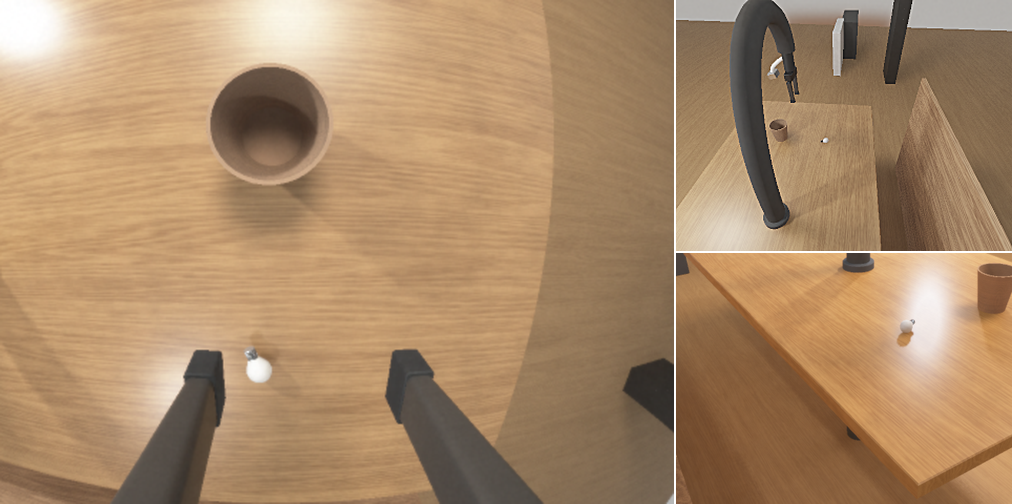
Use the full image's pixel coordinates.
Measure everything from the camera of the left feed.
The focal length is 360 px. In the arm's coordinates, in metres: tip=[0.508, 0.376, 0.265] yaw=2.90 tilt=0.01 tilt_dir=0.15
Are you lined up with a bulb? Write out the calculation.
Bulb: at (256, 366)
Going straight down, the gripper lands at: (290, 243)
Gap right in the picture ~ -0.032 m
Gap up in the picture ~ -0.121 m
Picture right, in the arm's axes = (cos(yaw), sin(yaw)) = (cos(2.90), sin(2.90)) = (-0.971, 0.239)
Picture up, in the arm's axes = (-sin(yaw), cos(yaw)) = (-0.239, -0.971)
Move = gap right * picture right + gap up * picture up = -0.032 * (-0.971, 0.239) + (-0.121) * (-0.239, -0.971) = (0.060, 0.110) m
Target = tip + move = (0.508, 0.376) + (0.060, 0.110) = (0.568, 0.486) m
Length of the move = sqrt(0.060**2 + 0.110**2) = 0.125 m
Lined up (within 0.02 m)? 0.125 >= 0.02, so no
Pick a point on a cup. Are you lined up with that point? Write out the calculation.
Cup: at (269, 123)
Going straight down, the gripper lands at: (290, 243)
Gap right in the picture ~ -0.021 m
Gap up in the picture ~ 0.113 m
Picture right, in the arm's axes = (cos(yaw), sin(yaw)) = (cos(2.90), sin(2.90)) = (-0.971, 0.239)
Picture up, in the arm's axes = (-sin(yaw), cos(yaw)) = (-0.239, -0.971)
Move = gap right * picture right + gap up * picture up = -0.021 * (-0.971, 0.239) + 0.113 * (-0.239, -0.971) = (-0.007, -0.115) m
Target = tip + move = (0.508, 0.376) + (-0.007, -0.115) = (0.501, 0.261) m
Length of the move = sqrt((-0.007)**2 + (-0.115)**2) = 0.115 m
Lined up (within 0.02 m)? 0.115 >= 0.02, so no
